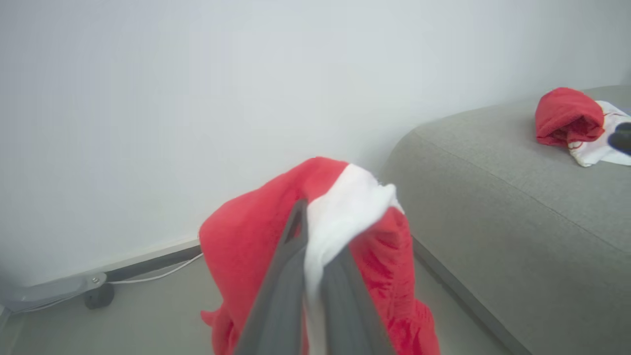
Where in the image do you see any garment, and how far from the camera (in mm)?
567,115, 363 mm
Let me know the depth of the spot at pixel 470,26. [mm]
620 mm
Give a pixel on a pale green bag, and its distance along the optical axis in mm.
not in this picture
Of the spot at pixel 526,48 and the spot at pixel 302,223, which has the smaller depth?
the spot at pixel 302,223
